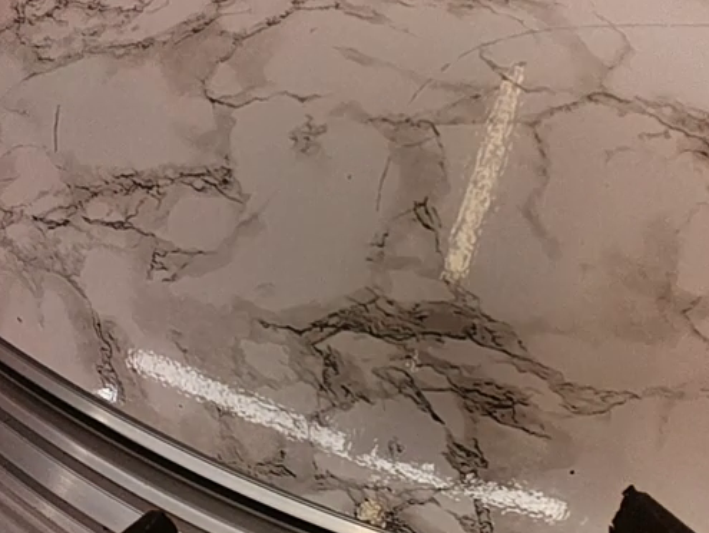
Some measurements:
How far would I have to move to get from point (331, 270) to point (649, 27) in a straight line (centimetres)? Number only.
18.3
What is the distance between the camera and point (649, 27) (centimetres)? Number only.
18.2
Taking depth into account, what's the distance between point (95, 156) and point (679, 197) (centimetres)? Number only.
27.5
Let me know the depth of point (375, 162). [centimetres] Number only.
20.0
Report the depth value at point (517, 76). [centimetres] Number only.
19.1
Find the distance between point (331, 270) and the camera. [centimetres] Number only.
19.9
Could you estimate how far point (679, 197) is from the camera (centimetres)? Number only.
17.5
